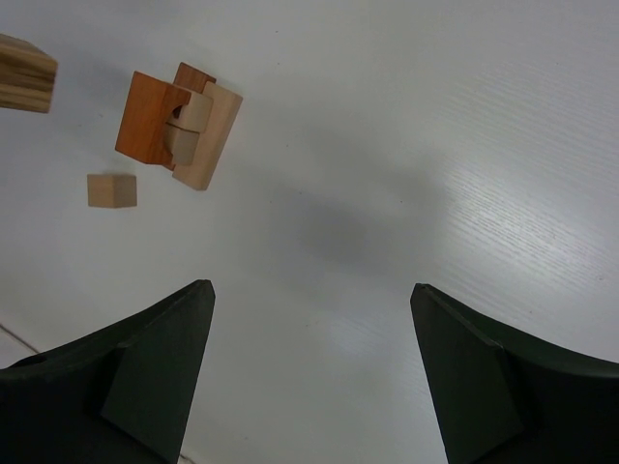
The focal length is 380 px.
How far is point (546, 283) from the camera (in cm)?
28.4
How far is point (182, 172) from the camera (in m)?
0.333
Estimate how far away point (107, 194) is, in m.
0.340
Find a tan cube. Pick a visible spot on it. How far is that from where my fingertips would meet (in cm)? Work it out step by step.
Where the fingertips would meet: pixel (309, 292), depth: about 14.9 cm
Tan cube: pixel (110, 190), depth: about 33.9 cm
Forward = object depth - fingertip depth = 33.9 - 14.9 = 19.0 cm
Right of the fingertips: about -18.2 cm
Down from the fingertips: about -6.3 cm
Distance = sqrt(forward^2 + right^2 + down^2) = sqrt(19.0^2 + (-18.2)^2 + (-6.3)^2) = 27.1 cm
